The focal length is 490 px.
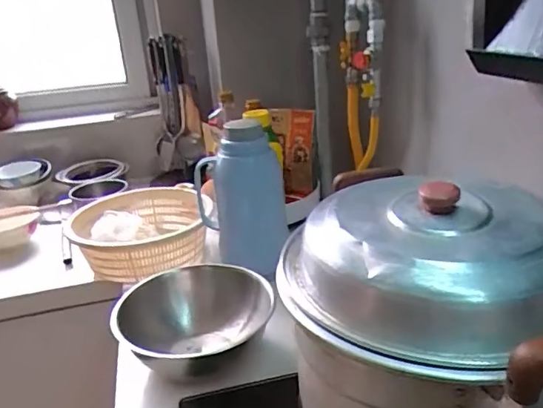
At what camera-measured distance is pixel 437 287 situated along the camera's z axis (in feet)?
1.108

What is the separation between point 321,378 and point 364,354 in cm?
7.5

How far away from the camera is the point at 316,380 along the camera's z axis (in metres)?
0.415

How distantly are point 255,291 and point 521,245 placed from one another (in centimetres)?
42.2

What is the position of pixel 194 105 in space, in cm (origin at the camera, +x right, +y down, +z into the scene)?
(-21.3, -27.1, 135.9)

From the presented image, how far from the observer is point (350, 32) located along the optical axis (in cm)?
101.5

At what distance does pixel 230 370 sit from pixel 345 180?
28.6cm

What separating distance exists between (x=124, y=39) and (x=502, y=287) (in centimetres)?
145.5

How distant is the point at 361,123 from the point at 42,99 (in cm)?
103.5

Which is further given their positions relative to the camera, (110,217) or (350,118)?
(350,118)

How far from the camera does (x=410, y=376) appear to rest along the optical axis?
1.062ft

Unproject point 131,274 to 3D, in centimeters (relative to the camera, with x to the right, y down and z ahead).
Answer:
(-25.5, 12.9, 89.5)

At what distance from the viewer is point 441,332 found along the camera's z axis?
0.345 m

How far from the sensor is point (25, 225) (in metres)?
1.084

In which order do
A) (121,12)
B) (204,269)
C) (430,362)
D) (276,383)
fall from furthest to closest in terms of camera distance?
(121,12), (204,269), (276,383), (430,362)

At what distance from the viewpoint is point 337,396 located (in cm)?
38.2

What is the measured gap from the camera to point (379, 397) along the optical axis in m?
0.350

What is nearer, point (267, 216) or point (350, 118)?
point (267, 216)

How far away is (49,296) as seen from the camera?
935mm

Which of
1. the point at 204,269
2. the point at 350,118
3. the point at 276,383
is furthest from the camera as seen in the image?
the point at 350,118

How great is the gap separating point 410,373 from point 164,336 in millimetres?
503

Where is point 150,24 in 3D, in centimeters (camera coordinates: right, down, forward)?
(-37.3, -55.5, 152.0)

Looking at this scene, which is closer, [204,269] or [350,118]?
[204,269]
